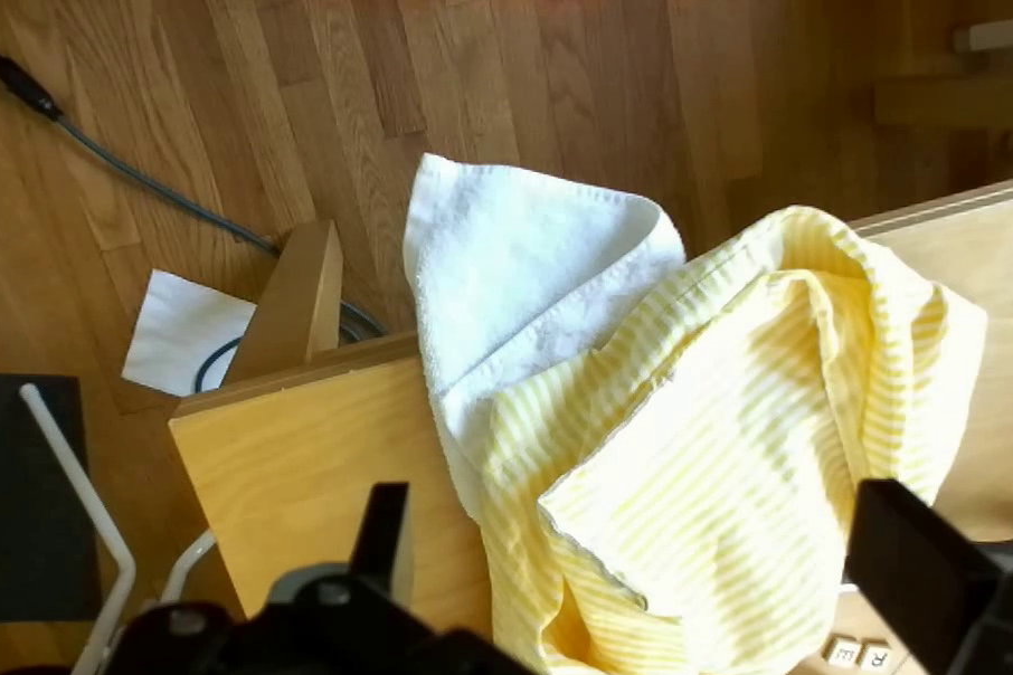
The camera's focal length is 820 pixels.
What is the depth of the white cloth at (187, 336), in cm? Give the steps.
Real size ~ 16.0 cm
Opposite edges: (169, 392), (205, 286)
Size in pixels = sqrt((205 - 169)**2 + (392 - 286)**2) = 112 px
Distance = focal length * real size / size in pixels = 820 * 16.0 / 112 = 117.1 cm
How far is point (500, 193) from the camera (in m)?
0.406
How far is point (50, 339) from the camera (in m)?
1.099
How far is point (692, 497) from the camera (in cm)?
41.3
